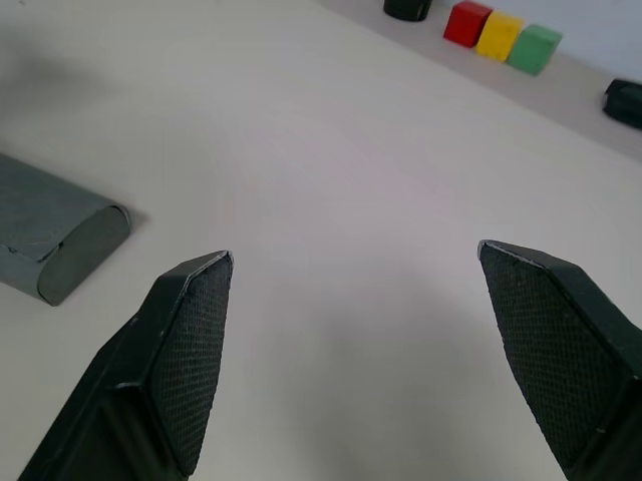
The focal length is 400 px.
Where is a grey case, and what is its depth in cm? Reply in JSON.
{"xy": [55, 235], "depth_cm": 19.2}
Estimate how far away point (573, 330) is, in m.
0.066
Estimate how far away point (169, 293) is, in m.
0.072
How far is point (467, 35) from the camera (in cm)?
48.5
